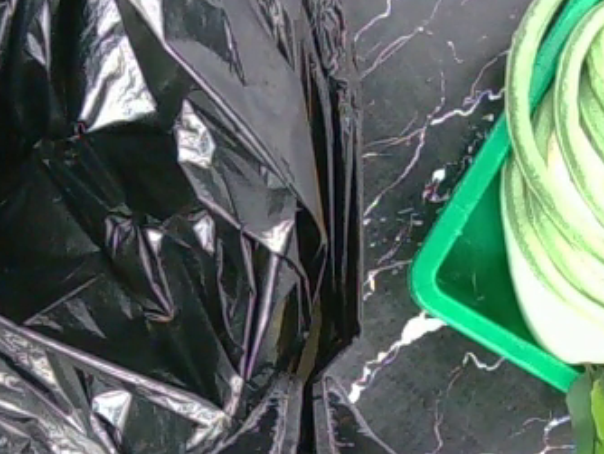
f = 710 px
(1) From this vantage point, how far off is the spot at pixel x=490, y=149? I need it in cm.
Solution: 33.4 cm
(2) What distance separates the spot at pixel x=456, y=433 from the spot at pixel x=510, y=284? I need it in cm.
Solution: 8.9 cm
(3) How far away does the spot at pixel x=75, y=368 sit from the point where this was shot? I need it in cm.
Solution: 14.0 cm
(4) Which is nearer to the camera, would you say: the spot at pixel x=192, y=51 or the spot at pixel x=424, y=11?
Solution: the spot at pixel x=192, y=51
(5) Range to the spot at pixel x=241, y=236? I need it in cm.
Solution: 13.4 cm
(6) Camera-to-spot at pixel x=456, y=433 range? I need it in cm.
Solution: 39.0 cm
